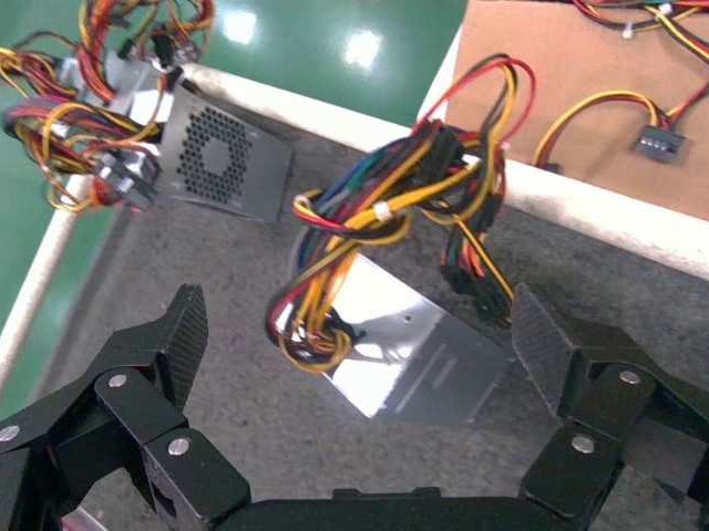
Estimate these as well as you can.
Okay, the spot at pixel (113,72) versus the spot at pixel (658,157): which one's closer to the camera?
spot at pixel (658,157)
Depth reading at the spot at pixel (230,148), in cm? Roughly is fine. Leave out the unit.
45
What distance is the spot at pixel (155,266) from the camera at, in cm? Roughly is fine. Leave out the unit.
60
